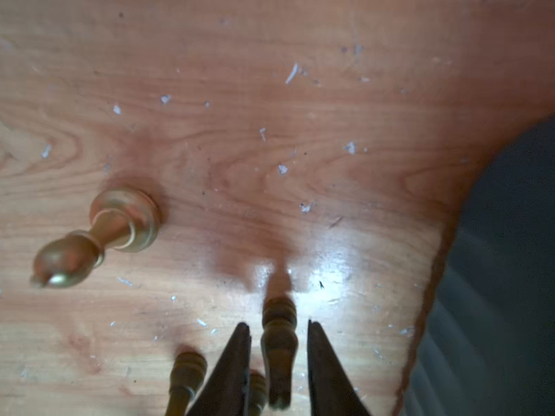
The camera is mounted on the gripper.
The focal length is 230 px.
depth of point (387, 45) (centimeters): 7.7
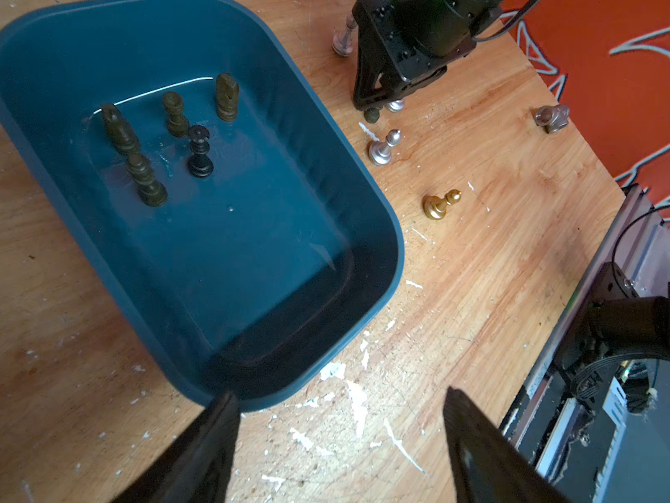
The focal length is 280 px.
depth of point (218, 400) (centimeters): 8.6
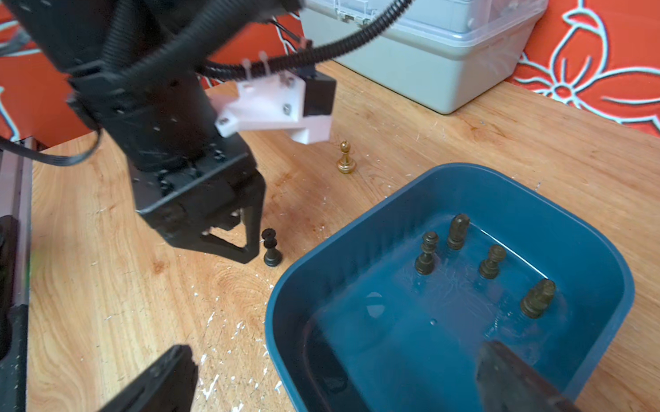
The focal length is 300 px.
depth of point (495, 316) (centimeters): 26.0
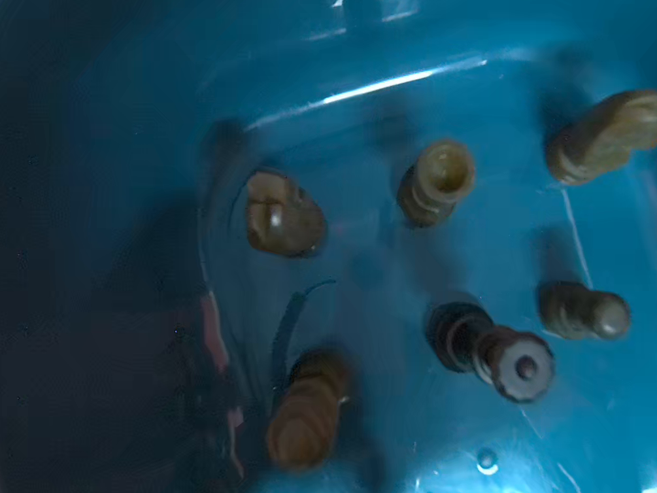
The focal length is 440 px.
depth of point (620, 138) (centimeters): 9.3
